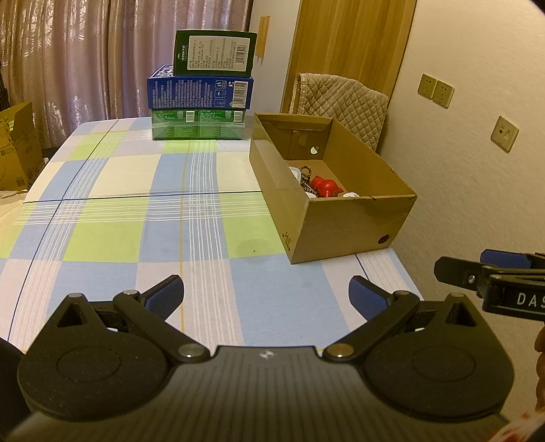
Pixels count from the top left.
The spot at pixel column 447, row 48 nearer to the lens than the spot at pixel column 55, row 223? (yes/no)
no
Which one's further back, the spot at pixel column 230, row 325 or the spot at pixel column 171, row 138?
the spot at pixel column 171, row 138
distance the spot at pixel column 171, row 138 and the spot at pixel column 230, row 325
21.9 inches
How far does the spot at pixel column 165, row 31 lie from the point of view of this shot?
45.2 inches
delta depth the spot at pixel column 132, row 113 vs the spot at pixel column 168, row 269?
42.2 inches
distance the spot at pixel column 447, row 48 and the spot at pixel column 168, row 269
43.3 inches
